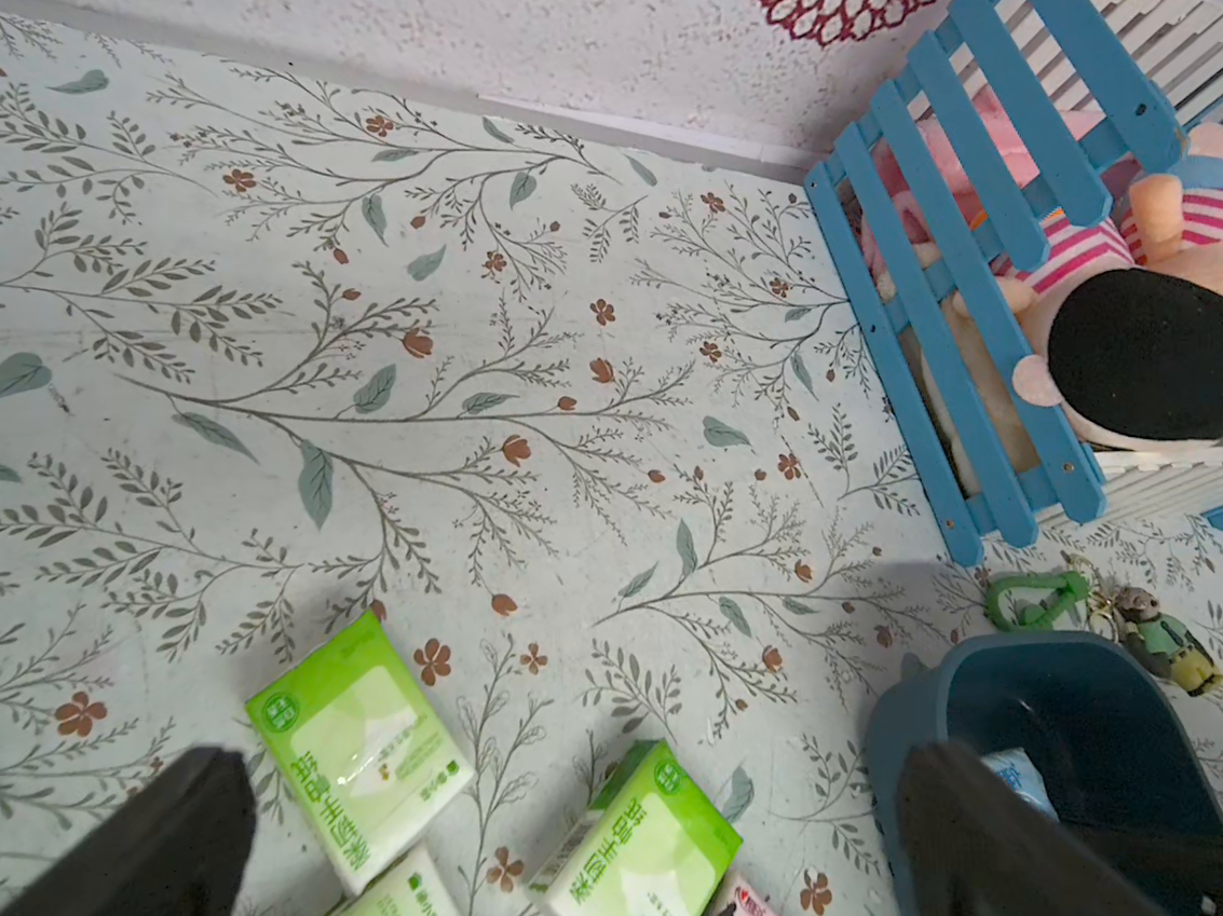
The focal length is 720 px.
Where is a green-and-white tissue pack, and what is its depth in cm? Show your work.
Position in the image: (367, 753)
Edge pixels: (302, 662), (417, 840)
Span in the image = sqrt((417 - 302)**2 + (840 - 662)**2) = 212 px
True span ~ 7.5 cm
Distance = focal length * true span / span in the image = 720 * 7.5 / 212 = 25.5 cm
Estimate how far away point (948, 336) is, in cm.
47.2
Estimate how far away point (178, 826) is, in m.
0.071
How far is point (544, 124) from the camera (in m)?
0.515
